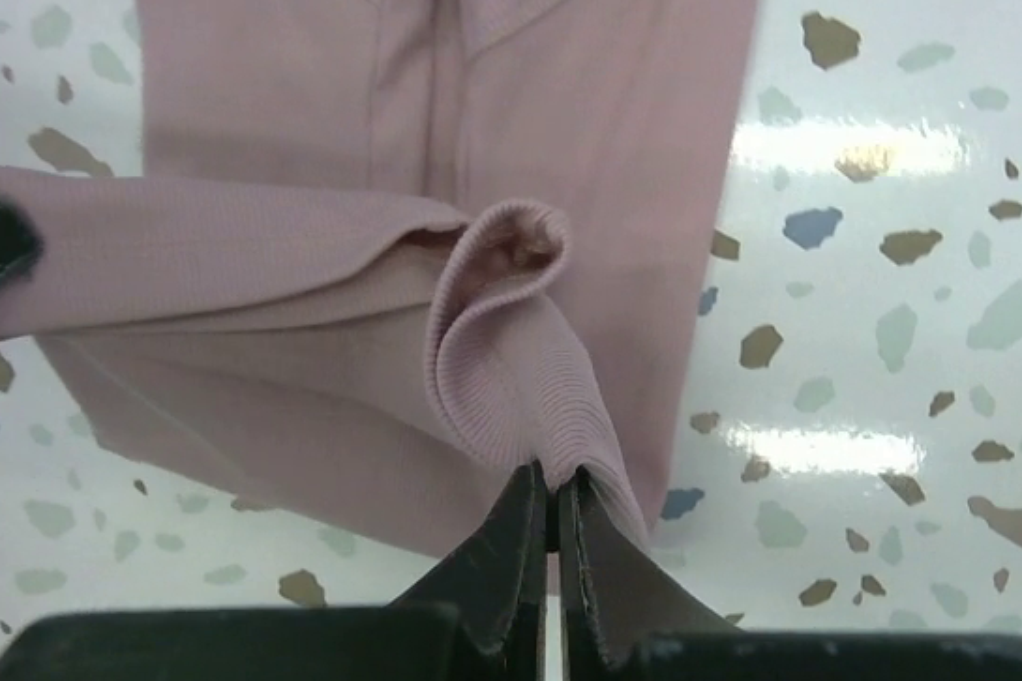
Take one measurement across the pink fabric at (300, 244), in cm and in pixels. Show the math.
Actual size ≈ 18.2 cm
Opposite edges: (47, 244), (707, 244)
Size in the image = 707 − 47 = 660 px
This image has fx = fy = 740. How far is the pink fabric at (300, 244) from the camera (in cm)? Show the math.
Distance = focal length × actual size ÷ size in the image = 740 × 18.2 ÷ 660 = 20.4 cm
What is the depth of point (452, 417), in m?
0.153
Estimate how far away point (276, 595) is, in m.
0.275
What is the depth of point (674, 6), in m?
0.229
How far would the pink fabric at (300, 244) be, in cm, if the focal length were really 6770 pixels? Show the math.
Distance = focal length × actual size ÷ size in the image = 6770 × 18.2 ÷ 660 = 186.7 cm
